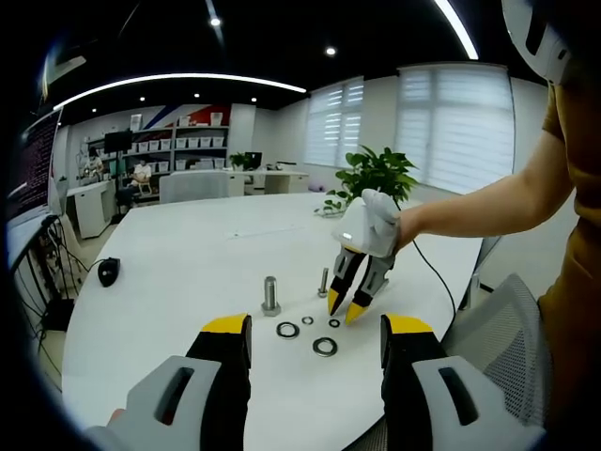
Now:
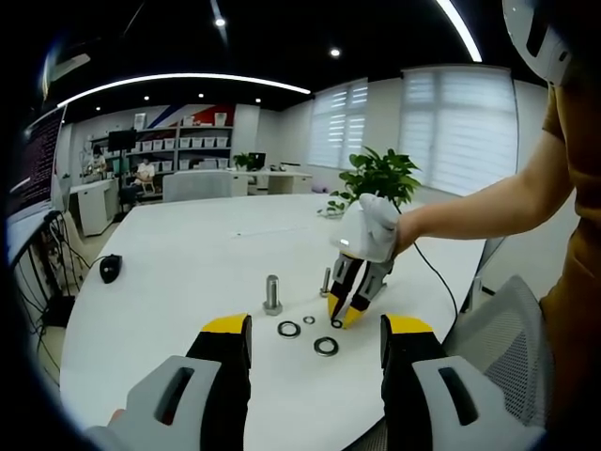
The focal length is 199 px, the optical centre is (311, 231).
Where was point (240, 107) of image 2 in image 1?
[236, 107]
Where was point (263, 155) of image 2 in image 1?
[259, 154]
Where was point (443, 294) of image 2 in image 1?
[442, 293]
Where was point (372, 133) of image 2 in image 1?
[368, 132]
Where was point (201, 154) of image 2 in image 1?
[197, 154]
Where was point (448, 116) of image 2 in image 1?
[444, 113]
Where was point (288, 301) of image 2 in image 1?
[287, 301]
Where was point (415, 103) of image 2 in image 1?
[411, 101]
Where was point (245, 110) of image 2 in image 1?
[241, 109]
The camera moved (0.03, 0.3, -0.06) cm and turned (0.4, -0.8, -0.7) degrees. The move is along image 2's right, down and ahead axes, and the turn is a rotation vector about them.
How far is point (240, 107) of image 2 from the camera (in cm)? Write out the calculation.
Same point in image 1: (236, 107)
Lens distortion: too large to triangulate
Depth by eye ~ 376.5 cm
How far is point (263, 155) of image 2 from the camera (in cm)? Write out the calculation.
Same point in image 1: (259, 154)
Lens distortion: small
With the camera's turn undone = (259, 154) rotated by (-0.4, 0.8, 0.7) degrees = (263, 155)
Disparity in x = 263 - 263 = 0 px, too small to triangulate
Depth by eye ~ 316.3 cm
